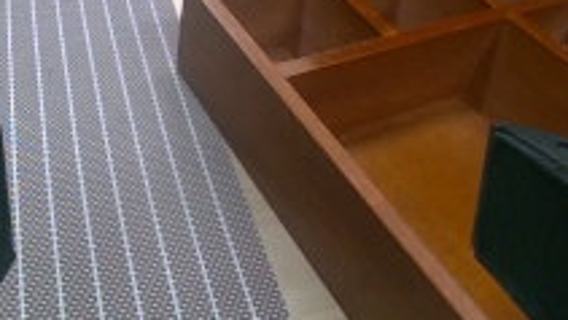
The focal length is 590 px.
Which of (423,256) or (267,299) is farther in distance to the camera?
(267,299)

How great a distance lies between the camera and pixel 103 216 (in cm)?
21.6

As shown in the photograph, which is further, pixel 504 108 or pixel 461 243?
pixel 504 108

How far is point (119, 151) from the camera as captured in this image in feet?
0.780

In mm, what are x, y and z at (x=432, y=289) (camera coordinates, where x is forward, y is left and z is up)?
(173, -39, -35)

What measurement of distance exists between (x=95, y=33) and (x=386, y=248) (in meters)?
0.184

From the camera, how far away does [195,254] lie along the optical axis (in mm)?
216

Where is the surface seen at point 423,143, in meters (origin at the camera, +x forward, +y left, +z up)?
(0.280, -0.062, 0.008)

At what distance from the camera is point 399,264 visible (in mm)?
181

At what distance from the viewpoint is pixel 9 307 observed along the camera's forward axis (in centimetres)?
18.5

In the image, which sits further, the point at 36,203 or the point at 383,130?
the point at 383,130

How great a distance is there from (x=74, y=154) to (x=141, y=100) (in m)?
0.043

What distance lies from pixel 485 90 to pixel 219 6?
13.6 cm

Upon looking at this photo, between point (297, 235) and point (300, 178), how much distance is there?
0.026 metres

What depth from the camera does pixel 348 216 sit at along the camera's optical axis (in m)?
0.195

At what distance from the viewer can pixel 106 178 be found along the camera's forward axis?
8.96 inches

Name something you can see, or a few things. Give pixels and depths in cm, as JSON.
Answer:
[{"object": "box wall", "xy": [286, 157], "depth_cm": 21.5}]

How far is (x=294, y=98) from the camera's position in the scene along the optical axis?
0.206 m
